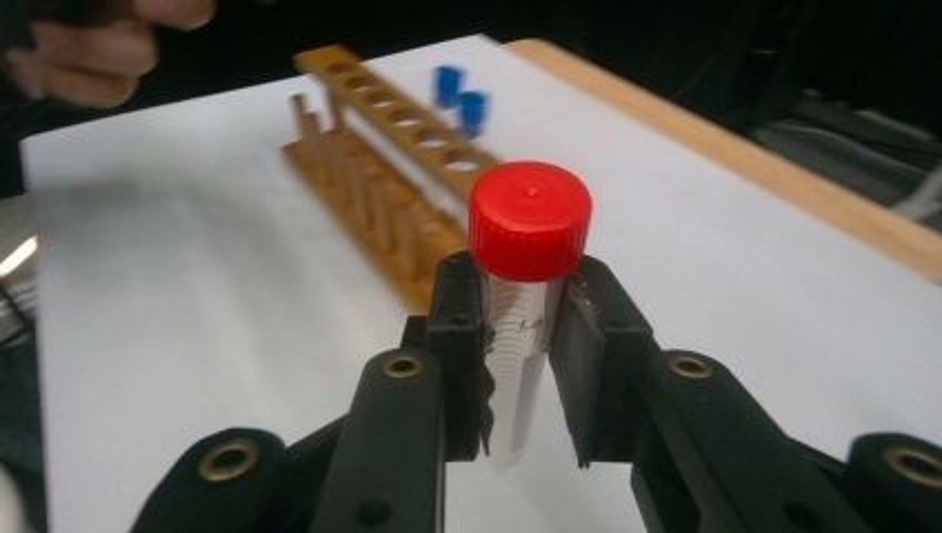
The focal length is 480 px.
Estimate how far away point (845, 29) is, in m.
1.698
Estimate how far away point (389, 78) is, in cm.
53.7
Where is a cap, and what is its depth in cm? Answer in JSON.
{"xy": [532, 200], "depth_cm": 6.7}
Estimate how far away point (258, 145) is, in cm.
43.4
